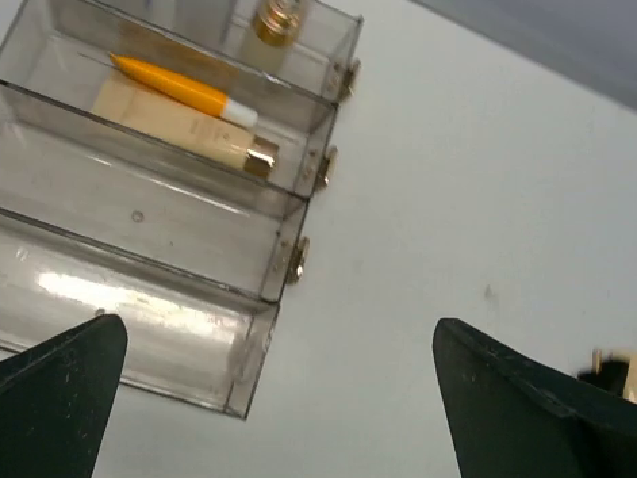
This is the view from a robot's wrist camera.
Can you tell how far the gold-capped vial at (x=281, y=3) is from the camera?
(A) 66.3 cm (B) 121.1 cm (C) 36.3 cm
C

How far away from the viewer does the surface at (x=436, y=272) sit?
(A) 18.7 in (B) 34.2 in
A

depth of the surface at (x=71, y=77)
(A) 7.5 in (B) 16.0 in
B

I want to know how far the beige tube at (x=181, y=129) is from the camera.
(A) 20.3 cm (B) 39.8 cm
B

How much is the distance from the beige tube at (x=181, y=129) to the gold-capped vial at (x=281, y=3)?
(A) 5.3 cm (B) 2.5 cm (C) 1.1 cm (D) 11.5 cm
D

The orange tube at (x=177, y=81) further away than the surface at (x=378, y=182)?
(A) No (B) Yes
A

